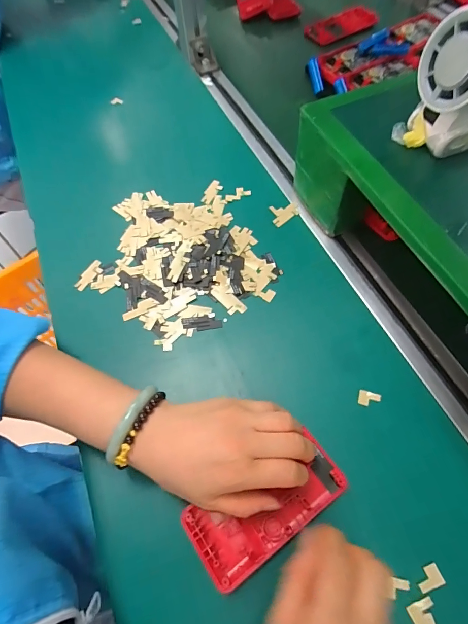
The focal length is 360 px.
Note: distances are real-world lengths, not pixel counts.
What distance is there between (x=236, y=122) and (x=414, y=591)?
21.87 inches

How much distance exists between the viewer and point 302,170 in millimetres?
417

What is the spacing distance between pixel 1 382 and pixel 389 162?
380 mm

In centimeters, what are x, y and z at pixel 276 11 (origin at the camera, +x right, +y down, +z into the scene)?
(7.5, -53.3, 64.0)

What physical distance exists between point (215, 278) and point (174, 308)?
5.4cm

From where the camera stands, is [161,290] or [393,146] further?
[161,290]

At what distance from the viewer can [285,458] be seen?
0.258 meters

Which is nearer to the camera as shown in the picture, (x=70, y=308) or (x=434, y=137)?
(x=434, y=137)

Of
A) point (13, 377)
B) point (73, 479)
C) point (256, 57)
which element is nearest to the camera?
point (13, 377)

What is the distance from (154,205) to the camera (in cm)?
44.6

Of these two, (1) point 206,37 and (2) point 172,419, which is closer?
(2) point 172,419

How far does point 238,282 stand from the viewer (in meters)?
0.387

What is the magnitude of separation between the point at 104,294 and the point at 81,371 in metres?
0.121

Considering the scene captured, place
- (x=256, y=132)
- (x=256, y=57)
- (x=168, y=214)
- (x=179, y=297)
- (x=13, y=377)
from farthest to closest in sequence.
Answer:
1. (x=256, y=57)
2. (x=256, y=132)
3. (x=168, y=214)
4. (x=179, y=297)
5. (x=13, y=377)

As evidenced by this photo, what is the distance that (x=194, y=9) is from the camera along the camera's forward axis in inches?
25.52

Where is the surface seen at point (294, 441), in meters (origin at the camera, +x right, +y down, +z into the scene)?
(0.044, 0.094, 0.264)

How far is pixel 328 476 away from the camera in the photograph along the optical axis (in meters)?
0.293

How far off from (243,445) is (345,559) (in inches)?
3.54

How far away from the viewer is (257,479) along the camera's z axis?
24.9cm

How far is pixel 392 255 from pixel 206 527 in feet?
1.074

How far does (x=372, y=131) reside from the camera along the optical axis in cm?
33.9

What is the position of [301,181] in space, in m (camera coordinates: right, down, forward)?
(0.080, -0.155, 0.430)

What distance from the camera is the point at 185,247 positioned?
0.412 m
